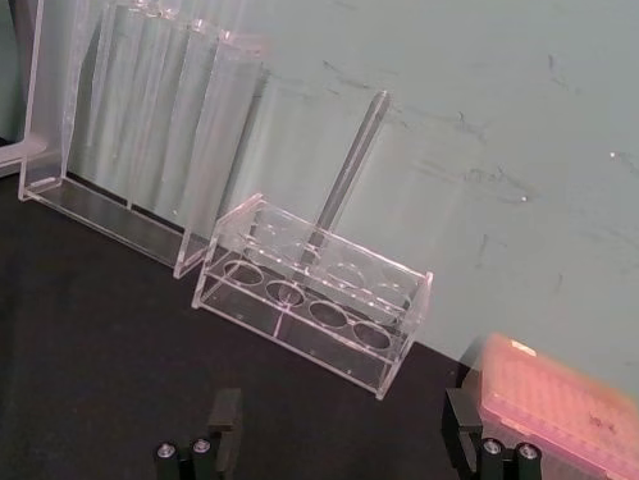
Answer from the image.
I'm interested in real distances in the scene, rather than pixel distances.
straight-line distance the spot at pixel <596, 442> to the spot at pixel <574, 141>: 19.9 cm
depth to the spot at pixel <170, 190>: 45.9 cm
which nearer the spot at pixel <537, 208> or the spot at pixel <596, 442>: the spot at pixel <596, 442>
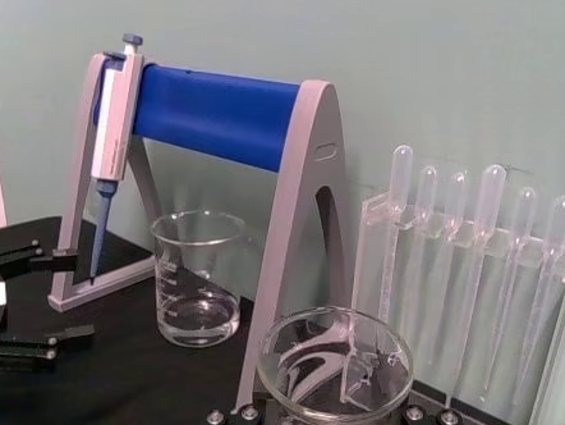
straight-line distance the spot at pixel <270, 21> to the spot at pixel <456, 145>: 22.1 cm
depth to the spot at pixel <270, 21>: 49.1 cm
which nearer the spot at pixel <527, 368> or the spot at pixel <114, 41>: the spot at pixel <527, 368>
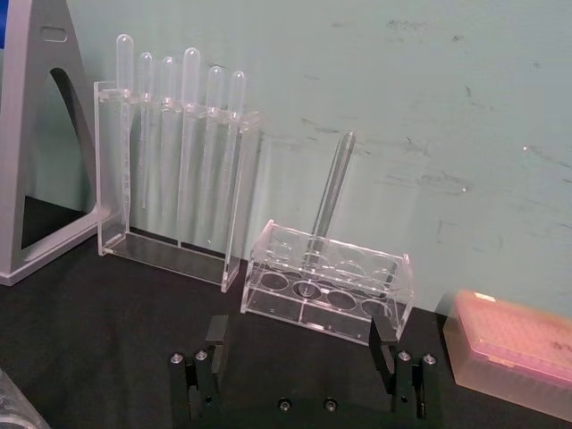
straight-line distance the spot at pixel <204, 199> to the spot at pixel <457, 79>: 29.6 cm
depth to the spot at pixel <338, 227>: 40.1 cm
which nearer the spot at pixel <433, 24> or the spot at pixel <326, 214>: the spot at pixel <433, 24>
